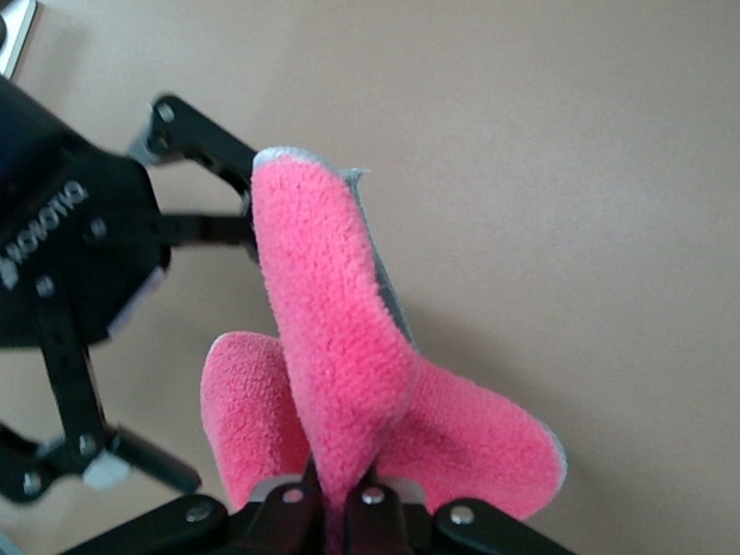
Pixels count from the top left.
the towel seen at (340, 357) z distance from camera: 6 inches
the surface at (146, 287) observed depth: 9 inches
